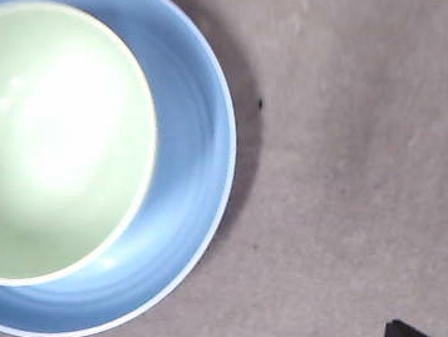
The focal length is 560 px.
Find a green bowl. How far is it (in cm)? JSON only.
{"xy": [24, 142], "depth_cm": 32.9}
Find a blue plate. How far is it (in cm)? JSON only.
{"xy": [170, 234], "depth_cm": 30.3}
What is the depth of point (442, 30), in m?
0.287
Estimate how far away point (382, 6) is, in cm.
29.4
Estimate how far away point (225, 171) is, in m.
0.286
